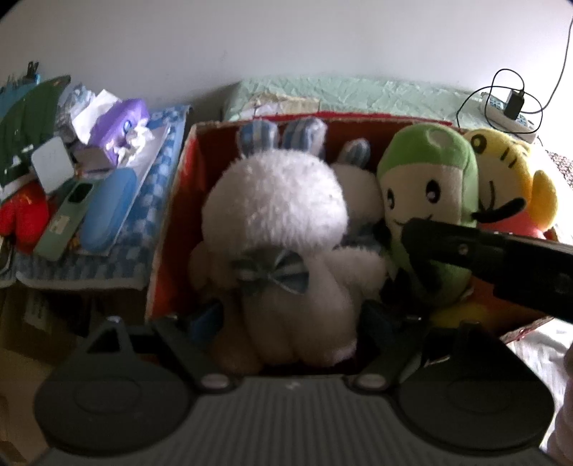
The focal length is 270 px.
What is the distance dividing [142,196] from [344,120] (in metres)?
0.301

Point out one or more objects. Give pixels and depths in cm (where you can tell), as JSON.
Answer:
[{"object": "rabbit", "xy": [283, 251], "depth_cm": 12.2}, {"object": "red box", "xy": [172, 222], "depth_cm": 14.6}, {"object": "power strip", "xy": [523, 126]}]

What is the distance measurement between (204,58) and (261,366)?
0.601 metres

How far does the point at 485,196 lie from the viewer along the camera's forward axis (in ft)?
0.534

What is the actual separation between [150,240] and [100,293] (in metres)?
0.102

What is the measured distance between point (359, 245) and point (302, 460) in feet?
0.505

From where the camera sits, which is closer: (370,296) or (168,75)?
(370,296)

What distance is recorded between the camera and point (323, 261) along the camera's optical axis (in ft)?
0.451

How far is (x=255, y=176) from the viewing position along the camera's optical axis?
0.116m

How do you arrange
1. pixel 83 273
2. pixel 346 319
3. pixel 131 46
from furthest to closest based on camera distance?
1. pixel 131 46
2. pixel 83 273
3. pixel 346 319

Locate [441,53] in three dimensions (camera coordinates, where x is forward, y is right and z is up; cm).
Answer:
(45.1, 34.6, 44.8)

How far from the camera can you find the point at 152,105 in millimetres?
538

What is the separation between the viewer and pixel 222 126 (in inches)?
7.57

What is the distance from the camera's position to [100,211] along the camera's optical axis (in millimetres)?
288

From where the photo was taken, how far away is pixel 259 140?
17.4 cm

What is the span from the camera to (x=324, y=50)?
47.2 cm

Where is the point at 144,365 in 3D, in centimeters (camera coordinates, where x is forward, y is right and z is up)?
(6.0, -4.2, -3.4)

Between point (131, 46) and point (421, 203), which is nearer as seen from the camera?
point (421, 203)
